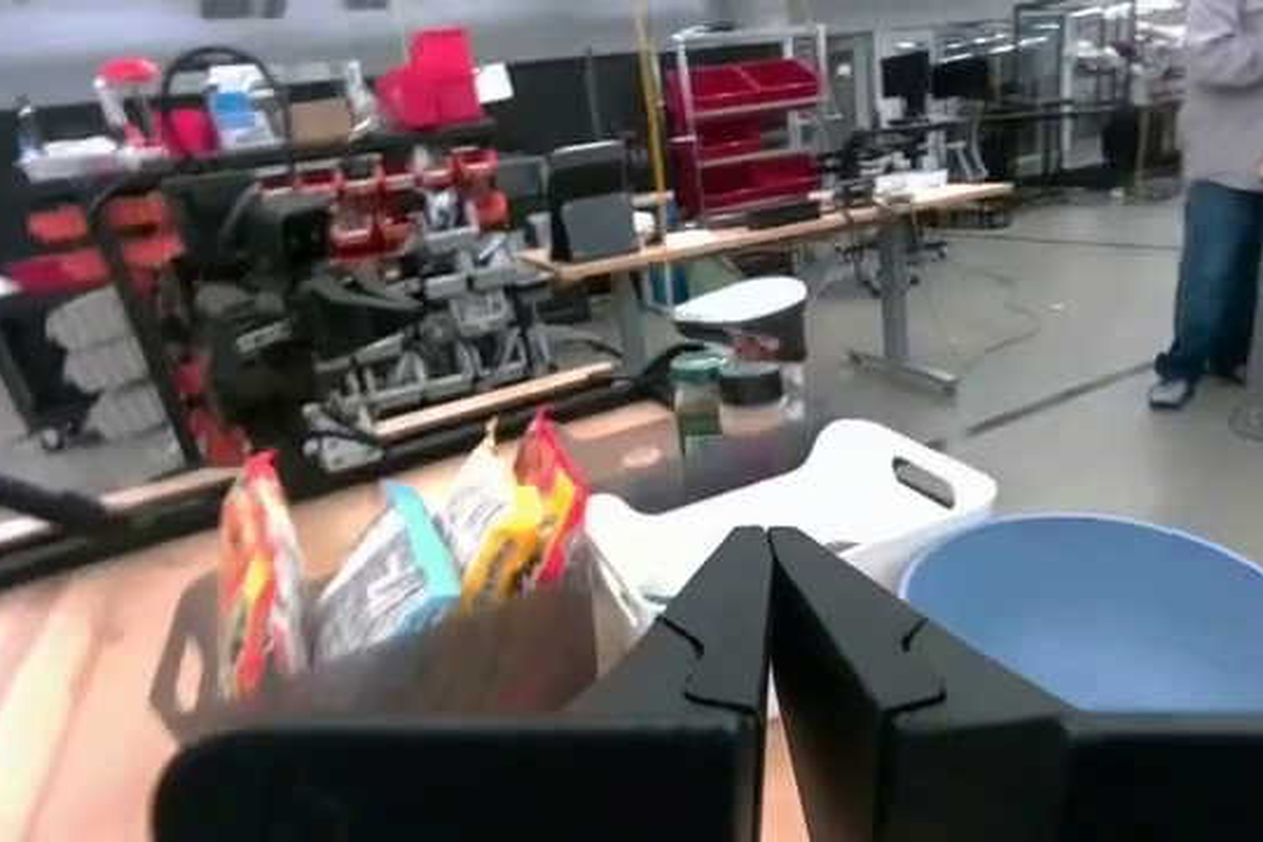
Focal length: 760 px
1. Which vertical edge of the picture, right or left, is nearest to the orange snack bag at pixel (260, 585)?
left
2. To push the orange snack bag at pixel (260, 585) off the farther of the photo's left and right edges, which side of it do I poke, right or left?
left
